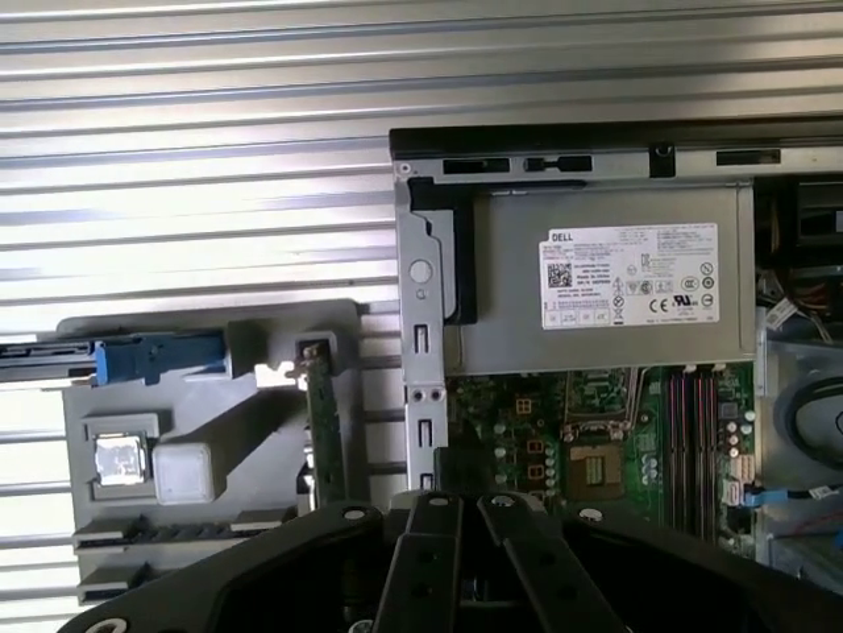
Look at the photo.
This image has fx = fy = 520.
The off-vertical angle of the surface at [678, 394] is 89 deg.
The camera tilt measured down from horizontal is 88 deg.
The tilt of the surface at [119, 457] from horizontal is 2 deg.
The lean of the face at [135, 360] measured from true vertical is 4 deg.
